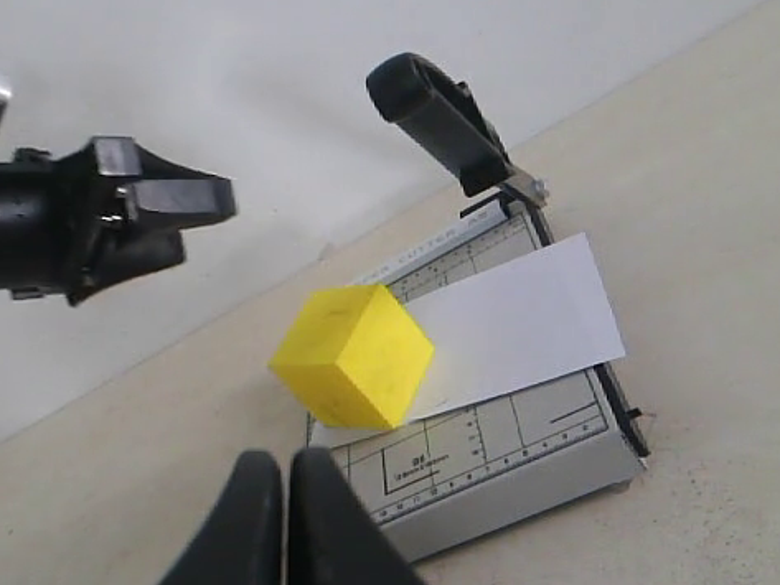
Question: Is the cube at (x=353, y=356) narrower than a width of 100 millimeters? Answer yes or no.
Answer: Yes.

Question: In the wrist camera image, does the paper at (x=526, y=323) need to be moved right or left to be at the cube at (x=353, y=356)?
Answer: Left.

